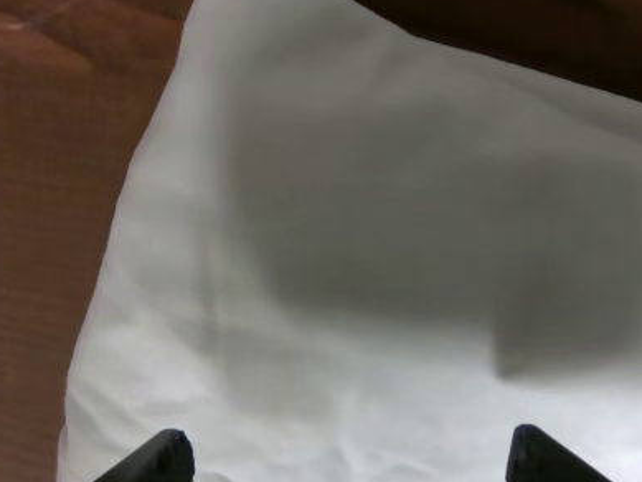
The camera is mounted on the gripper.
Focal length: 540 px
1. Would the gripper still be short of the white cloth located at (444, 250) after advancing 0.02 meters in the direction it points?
Yes
